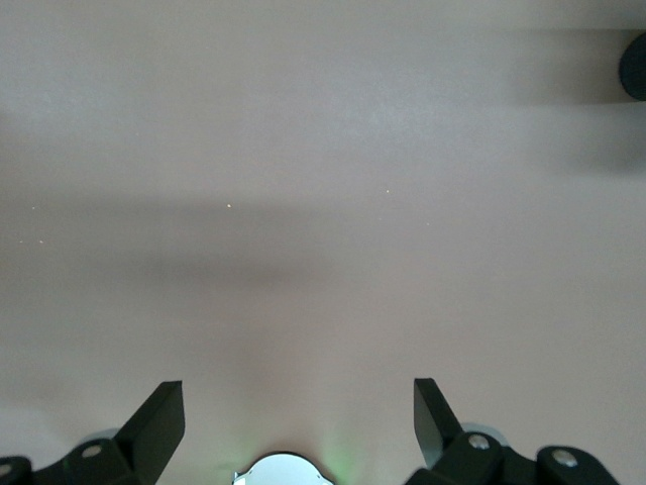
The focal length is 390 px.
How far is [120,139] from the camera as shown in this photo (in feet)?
1.94

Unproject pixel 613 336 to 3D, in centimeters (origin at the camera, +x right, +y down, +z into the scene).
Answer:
(48.5, 15.6, 65.1)

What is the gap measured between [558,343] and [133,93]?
2.583ft

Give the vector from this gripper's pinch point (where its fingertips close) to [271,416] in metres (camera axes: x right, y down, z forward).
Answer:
(-0.087, 0.250, 0.534)

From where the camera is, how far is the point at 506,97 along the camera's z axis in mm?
567

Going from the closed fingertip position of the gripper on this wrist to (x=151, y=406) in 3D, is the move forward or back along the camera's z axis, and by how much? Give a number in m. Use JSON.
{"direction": "back", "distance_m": 0.036}

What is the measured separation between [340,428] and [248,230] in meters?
0.39

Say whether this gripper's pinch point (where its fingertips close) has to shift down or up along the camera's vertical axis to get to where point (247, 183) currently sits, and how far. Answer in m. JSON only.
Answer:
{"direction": "up", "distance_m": 0.153}

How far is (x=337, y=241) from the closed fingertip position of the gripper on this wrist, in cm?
46.3

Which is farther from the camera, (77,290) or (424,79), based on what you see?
(77,290)

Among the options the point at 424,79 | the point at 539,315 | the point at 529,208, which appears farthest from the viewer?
the point at 539,315

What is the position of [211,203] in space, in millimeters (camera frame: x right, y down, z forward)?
(-178, -63, 611)

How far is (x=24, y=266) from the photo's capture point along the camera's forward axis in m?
0.64

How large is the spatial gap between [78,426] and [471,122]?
0.86m

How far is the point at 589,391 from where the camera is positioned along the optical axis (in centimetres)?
67.6

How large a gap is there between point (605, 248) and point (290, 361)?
545 millimetres

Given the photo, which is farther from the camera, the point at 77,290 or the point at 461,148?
the point at 77,290

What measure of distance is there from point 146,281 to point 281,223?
0.24 metres

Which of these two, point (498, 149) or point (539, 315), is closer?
point (498, 149)

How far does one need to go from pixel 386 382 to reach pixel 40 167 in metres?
0.66

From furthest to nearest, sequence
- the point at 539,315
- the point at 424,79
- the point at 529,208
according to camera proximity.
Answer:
1. the point at 539,315
2. the point at 529,208
3. the point at 424,79

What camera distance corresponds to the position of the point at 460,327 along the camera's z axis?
65.2 centimetres

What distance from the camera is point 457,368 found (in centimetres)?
66.9

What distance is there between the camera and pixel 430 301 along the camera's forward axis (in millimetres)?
642

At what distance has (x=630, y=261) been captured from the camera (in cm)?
62.0

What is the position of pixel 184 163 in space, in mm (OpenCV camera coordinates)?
(-216, -124, 597)

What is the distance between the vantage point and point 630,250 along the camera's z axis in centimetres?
61.6
